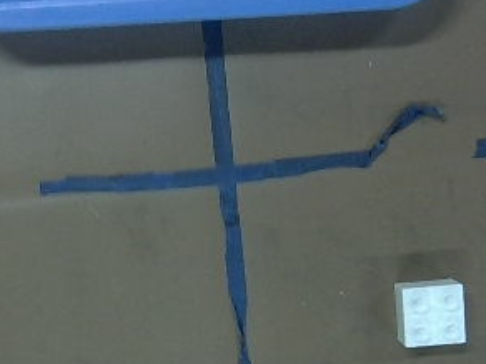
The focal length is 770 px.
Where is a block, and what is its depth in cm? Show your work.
Pixel: (428, 304)
Endpoints: (396, 315), (462, 311)
Span in pixels = √((462 - 396)² + (315 - 311)²) = 66 px
Actual span ≈ 3.4 cm
Depth = focal length · actual span / span in pixels = 770 · 3.4 / 66 = 39.7 cm
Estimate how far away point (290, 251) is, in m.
0.425
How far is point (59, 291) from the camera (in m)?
0.431
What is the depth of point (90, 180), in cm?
42.3
